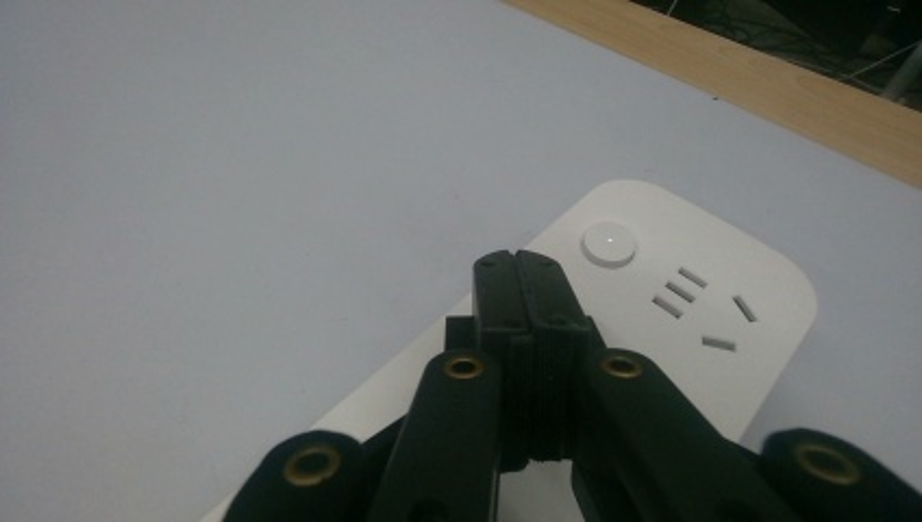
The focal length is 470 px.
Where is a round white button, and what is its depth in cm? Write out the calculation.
Pixel: (609, 244)
Edges: (583, 244), (636, 244)
Size in pixels = 636 - 583 = 53 px
Physical size ≈ 1.4 cm
Depth = focal length × physical size / size in pixels = 470 × 1.4 / 53 = 12.4 cm
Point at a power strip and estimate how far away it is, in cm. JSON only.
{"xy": [696, 299], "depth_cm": 12.1}
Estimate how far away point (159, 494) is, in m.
0.12
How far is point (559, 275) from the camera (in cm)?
9.1
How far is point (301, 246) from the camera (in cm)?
17.6
